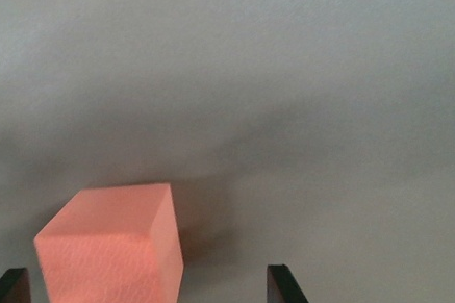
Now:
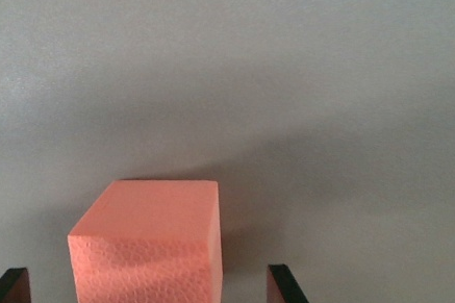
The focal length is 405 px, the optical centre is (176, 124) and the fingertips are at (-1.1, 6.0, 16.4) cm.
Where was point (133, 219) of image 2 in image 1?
[91, 220]
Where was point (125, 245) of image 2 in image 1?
[82, 242]
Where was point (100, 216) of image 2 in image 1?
[64, 219]
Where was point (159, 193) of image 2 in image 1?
[118, 197]
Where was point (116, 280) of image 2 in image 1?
[78, 274]
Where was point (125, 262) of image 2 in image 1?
[83, 257]
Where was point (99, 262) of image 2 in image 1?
[62, 259]
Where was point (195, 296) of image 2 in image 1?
[145, 281]
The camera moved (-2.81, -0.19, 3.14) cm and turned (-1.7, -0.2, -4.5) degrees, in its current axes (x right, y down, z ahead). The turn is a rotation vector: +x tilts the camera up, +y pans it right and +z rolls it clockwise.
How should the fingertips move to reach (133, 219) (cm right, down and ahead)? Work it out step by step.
In image 1: (91, 220)
Lens distortion: small
Corrected for the turn = (91, 220) rotated by (1.7, 0.2, 4.5) degrees = (86, 200)
Disparity in x = 86 - 133 = -47 px
Pixels from centre = 86 - 176 = -90 px
Depth = (focal length × move right - pixels from centre × move ahead) / disparity = (405 × (-2.81) - (-90) × 3.14) / (-47) = (-1138.05 - (-282.6)) / (-47) = -855.45 / (-47) = 18.2 cm
Right of the camera = (x - centre x) × depth / focal length = (133 - 176) × 18.2 / 405 = -1.9 cm
Down from the camera = (y - centre y) × depth / focal length = (219 - 124) × 18.2 / 405 = 4.3 cm
Offset = (right, down, depth) - fingertips = (-1.9, 4.3, 18.2) - (-1.1, 6.0, 16.4) = (-0.8, -1.7, 1.8) cm
Would the fingertips close on that exact spot? no
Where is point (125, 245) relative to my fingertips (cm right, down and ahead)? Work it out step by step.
In image 1: (82, 242)
Lens distortion: small
Corrected for the turn = (82, 242) rotated by (1.7, 0.2, 4.5) degrees = (76, 221)
Disparity in x = 76 - 125 = -49 px
Pixels from centre = 76 - 176 = -100 px
Depth = (focal length × move right - pixels from centre × move ahead) / disparity = (405 × (-2.81) - (-100) × 3.14) / (-49) = (-1138.05 - (-314)) / (-49) = -824.05 / (-49) = 16.8 cm
Right of the camera = (x - centre x) × depth / focal length = (125 - 176) × 16.8 / 405 = -2.1 cm
Down from the camera = (y - centre y) × depth / focal length = (245 - 124) × 16.8 / 405 = 5.0 cm
Offset = (right, down, depth) - fingertips = (-2.1, 5.0, 16.8) - (-1.1, 6.0, 16.4) = (-1.0, -1.0, 0.4) cm
Would the fingertips close on that exact spot? maybe
